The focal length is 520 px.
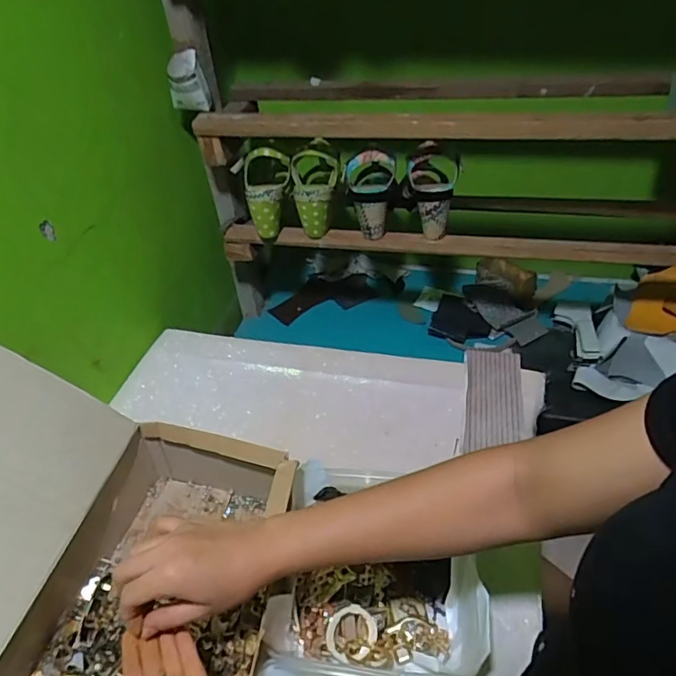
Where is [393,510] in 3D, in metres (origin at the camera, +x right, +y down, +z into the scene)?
(0.042, 0.132, 0.396)

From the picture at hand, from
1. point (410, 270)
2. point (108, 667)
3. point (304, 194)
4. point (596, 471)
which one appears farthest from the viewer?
point (410, 270)

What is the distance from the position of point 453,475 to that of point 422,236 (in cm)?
54.9

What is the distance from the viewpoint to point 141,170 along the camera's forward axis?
2.762 ft

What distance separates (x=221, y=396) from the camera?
78.8 cm

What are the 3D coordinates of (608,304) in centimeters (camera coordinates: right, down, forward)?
(53.0, -6.5, 101.4)

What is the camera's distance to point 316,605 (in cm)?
49.9

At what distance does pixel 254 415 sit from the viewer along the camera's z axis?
2.468 ft

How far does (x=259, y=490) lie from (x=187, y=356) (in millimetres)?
305

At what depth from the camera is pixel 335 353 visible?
2.661 ft

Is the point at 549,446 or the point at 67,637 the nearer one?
the point at 549,446

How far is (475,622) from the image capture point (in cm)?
46.5

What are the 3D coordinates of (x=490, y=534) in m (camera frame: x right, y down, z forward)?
(0.110, 0.141, 0.372)

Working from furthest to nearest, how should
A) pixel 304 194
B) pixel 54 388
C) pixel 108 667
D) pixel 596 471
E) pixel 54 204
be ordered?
1. pixel 304 194
2. pixel 54 204
3. pixel 54 388
4. pixel 108 667
5. pixel 596 471

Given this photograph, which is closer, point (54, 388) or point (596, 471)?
point (596, 471)

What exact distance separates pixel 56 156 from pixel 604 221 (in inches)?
35.49

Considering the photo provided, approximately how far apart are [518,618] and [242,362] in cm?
50.8

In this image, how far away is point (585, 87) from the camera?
2.708 feet

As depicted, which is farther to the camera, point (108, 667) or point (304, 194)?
point (304, 194)

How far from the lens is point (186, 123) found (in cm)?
86.9

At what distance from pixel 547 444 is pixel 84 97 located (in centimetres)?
71.8

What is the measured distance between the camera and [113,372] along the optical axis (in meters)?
0.761

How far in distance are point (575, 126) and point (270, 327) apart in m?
0.673
